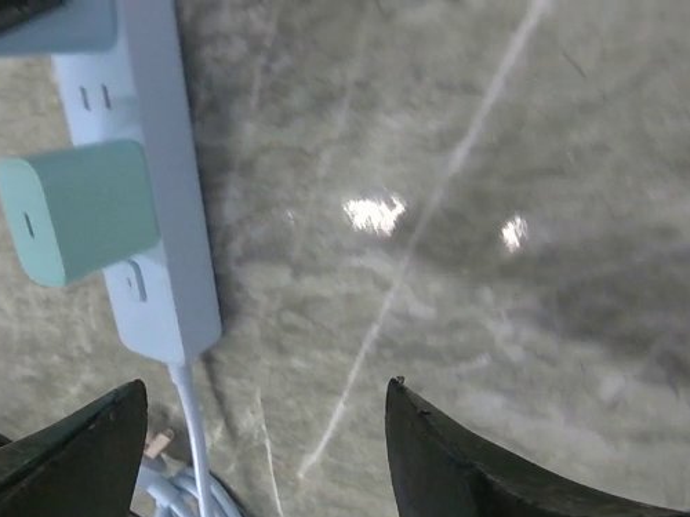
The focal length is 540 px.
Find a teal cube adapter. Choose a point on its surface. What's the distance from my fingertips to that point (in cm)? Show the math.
Where the fingertips would meet: pixel (263, 395), depth: about 14.9 cm
Teal cube adapter: pixel (80, 207), depth: about 17.4 cm
Forward = object depth - fingertip depth = 17.4 - 14.9 = 2.5 cm
Right of the fingertips: about -6.0 cm
Down from the fingertips: about -5.7 cm
Straight-line distance = sqrt(forward^2 + right^2 + down^2) = sqrt(2.5^2 + (-6.0)^2 + (-5.7)^2) = 8.6 cm
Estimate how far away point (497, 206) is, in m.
0.158
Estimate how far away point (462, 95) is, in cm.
15.1
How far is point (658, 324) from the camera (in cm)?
14.7
